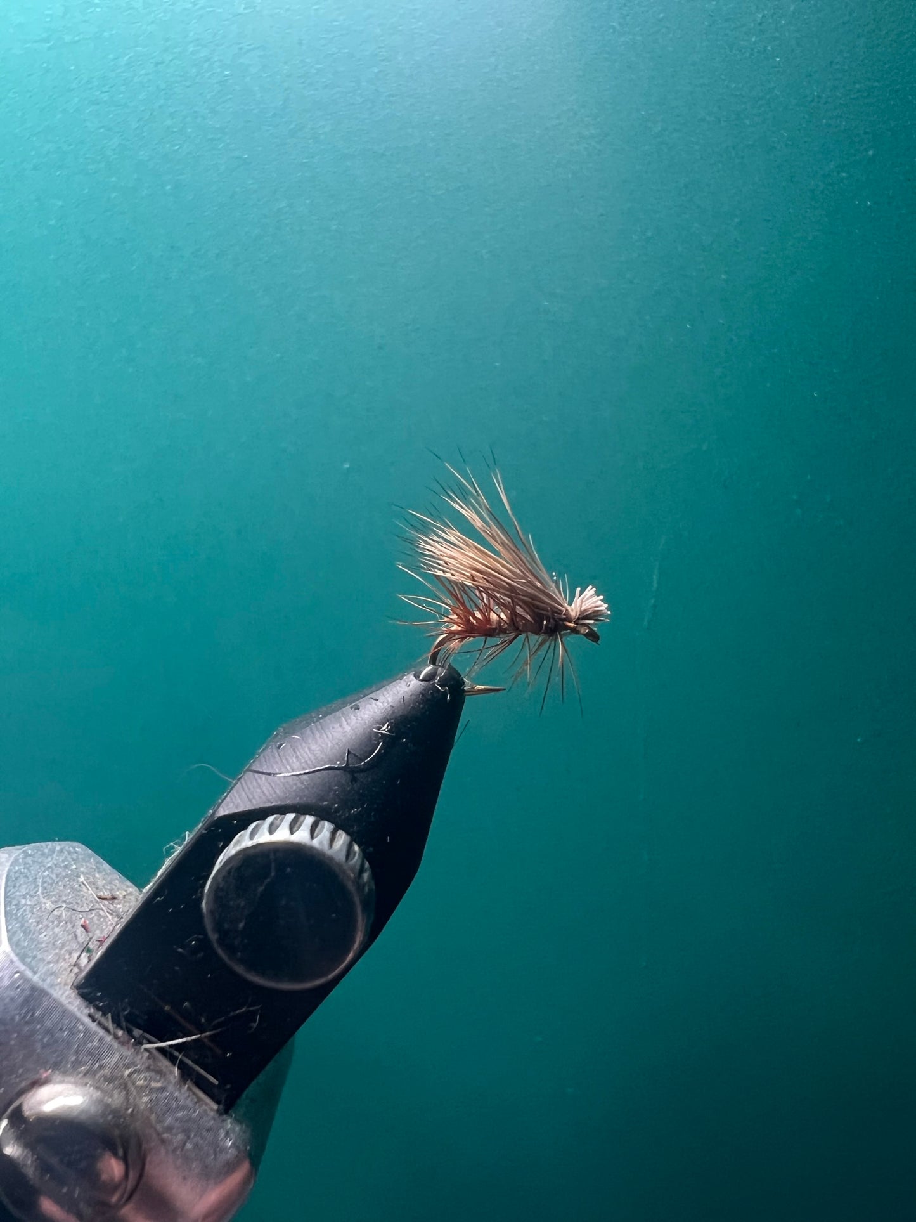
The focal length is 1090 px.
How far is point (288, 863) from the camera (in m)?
0.063
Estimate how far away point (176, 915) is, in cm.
6.8
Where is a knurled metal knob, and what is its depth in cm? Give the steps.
Pixel: (290, 902)
Edges: (255, 983), (324, 819)
Apparent size = sqrt((324 - 255)^2 + (983 - 819)^2) = 178 px
Actual size: about 1.0 cm
Distance from the camera = focal length * actual size / apparent size = 1090 * 1.0 / 178 = 6.1 cm
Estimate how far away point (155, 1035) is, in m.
0.068
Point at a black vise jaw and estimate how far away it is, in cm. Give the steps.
Pixel: (281, 886)
Edges: (153, 1044), (449, 666)
Apparent size = sqrt((449 - 153)^2 + (1044 - 666)^2) = 480 px
Actual size: about 3.0 cm
Distance from the camera = focal length * actual size / apparent size = 1090 * 3.0 / 480 = 6.8 cm
